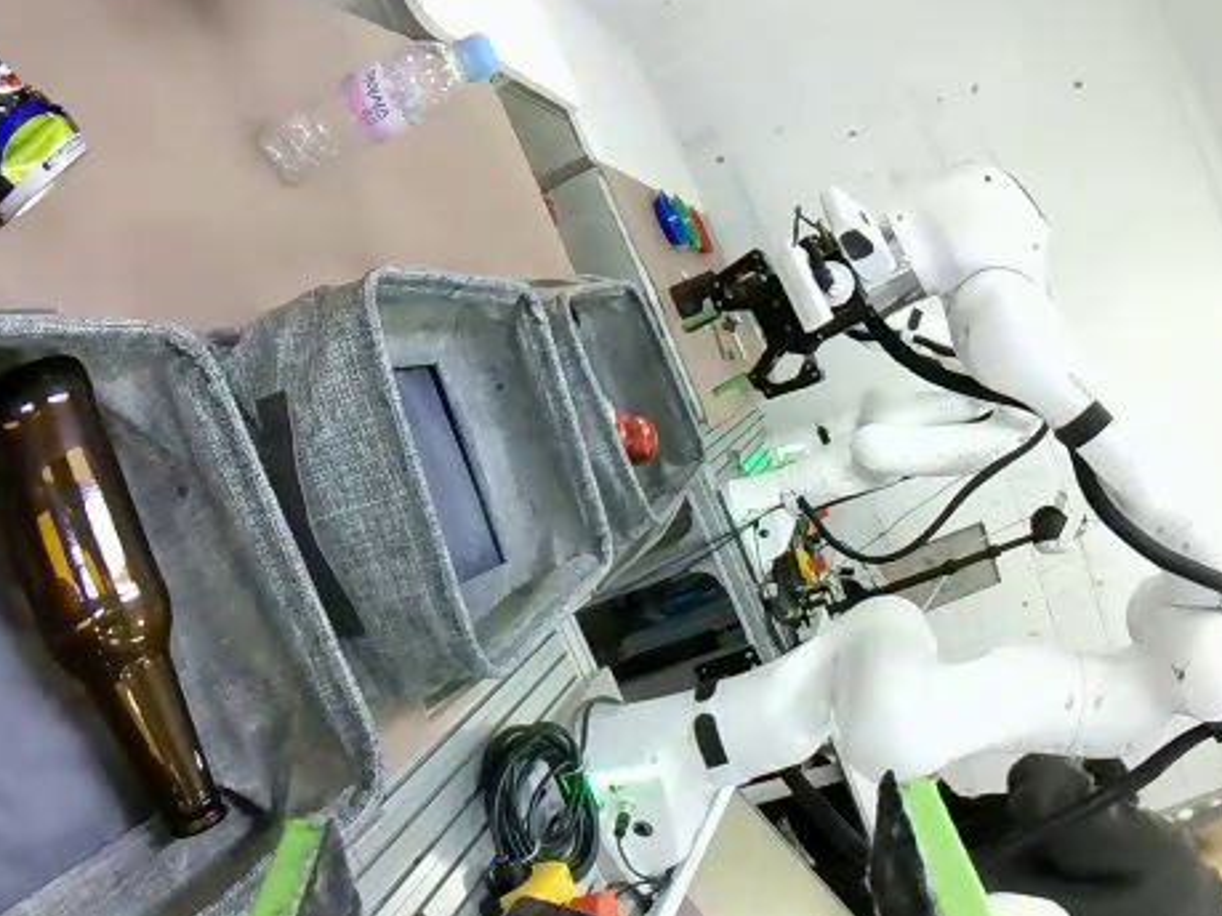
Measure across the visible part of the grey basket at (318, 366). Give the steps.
True size ≈ 21.7 cm
Edge pixels: (362, 284), (515, 661)
Size in pixels = sqrt((515 - 362)^2 + (661 - 284)^2) = 407 px
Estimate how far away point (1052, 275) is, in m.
2.957
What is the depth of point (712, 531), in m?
2.041
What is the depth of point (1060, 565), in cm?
322.2
